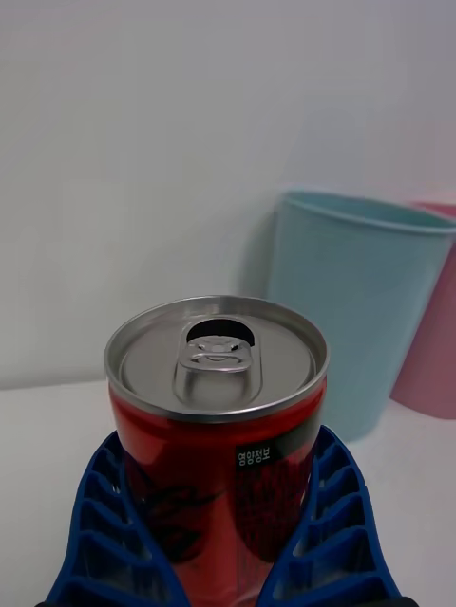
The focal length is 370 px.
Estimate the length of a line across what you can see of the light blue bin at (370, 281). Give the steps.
Real span: about 14.2 cm
Opposite edges: (270, 278), (413, 336)
Span in the image = sqrt((413 - 270)^2 + (336 - 278)^2) = 154 px
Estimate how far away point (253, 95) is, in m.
0.35
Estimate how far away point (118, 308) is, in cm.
39.5
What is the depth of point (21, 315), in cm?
36.5
